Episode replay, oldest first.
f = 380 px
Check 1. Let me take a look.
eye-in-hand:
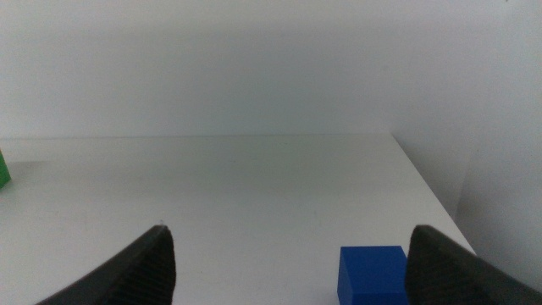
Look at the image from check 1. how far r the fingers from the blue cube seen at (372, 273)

18.5 centimetres.

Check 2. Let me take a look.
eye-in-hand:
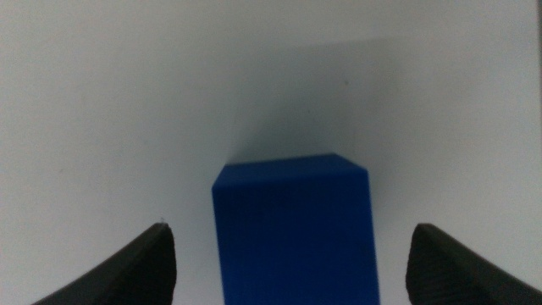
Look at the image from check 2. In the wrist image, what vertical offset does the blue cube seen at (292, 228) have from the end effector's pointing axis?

1.2 centimetres up.

